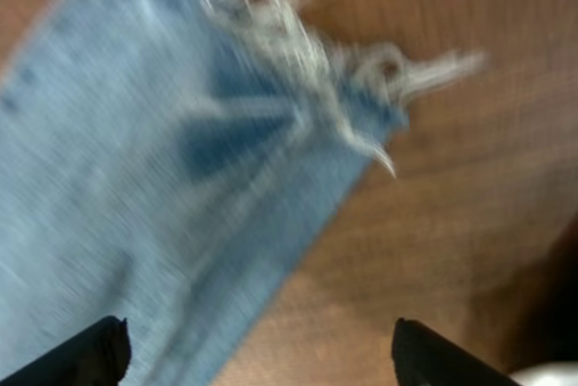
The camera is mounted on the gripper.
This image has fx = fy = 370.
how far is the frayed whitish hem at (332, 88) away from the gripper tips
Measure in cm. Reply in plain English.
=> Straight-line range from the fingertips to the frayed whitish hem at (332, 88): 8.2 centimeters.
